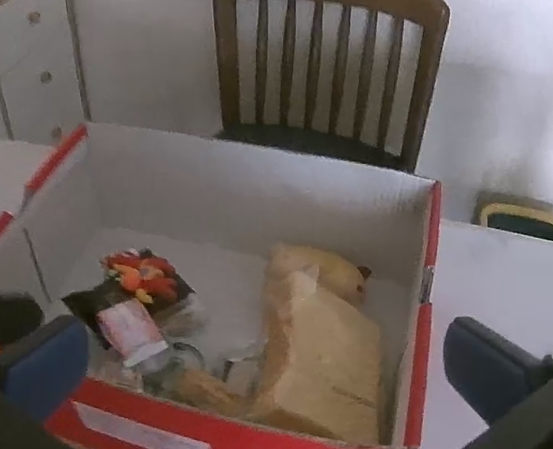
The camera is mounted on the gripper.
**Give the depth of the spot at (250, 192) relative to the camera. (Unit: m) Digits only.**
0.44

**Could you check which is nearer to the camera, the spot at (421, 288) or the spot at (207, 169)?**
spot at (421, 288)

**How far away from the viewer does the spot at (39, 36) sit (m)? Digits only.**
1.07

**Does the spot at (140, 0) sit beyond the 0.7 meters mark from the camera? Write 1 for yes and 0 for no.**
1

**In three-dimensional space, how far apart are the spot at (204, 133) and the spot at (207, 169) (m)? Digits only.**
0.93

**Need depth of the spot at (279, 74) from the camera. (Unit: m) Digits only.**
1.18

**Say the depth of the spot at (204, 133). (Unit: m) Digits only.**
1.34

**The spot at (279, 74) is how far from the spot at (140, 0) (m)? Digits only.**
0.33

